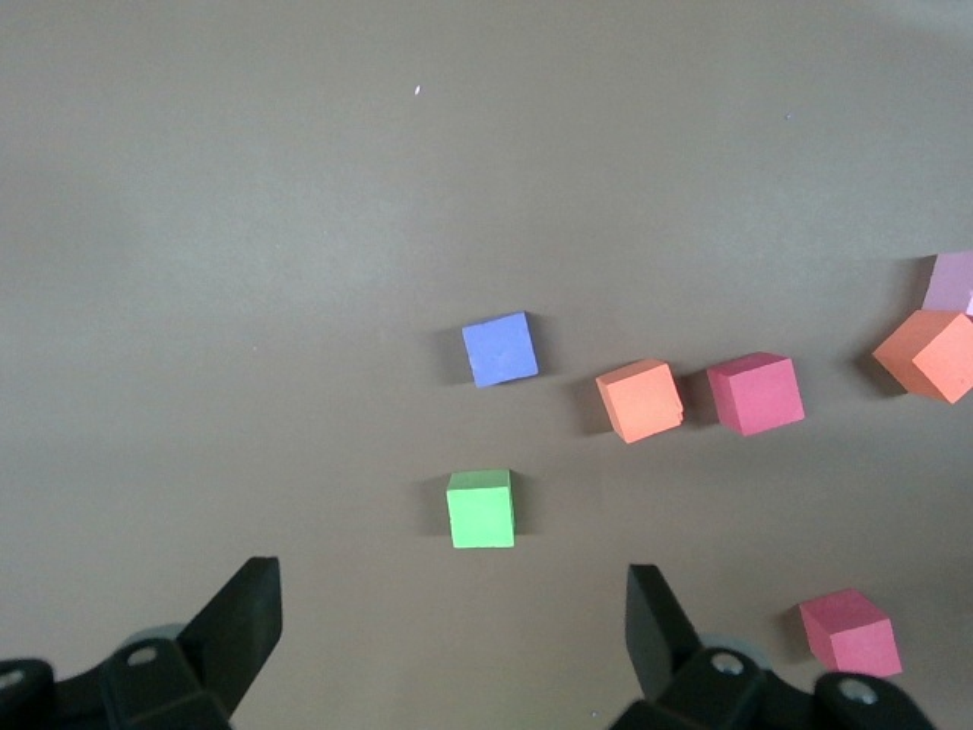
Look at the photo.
Ignoring left-right and up-down, how far ahead of the fingers along the tool axis is the orange cube at column 640, row 396? Answer in a sentence.
The axial distance from the jaws to the orange cube at column 640, row 396 is 382 mm.
how far left or right do the fingers have to go to be in line with the orange cube at column 640, row 396
Answer in a sentence.
Measured left/right from the fingertips, the orange cube at column 640, row 396 sits 148 mm to the right.
What is the remaining forward travel for the fingers to reach the green cube at column 478, row 495? Answer in a sentence.
Moving straight along its axis, the tool tip reaches the level of the green cube at column 478, row 495 after 394 mm.
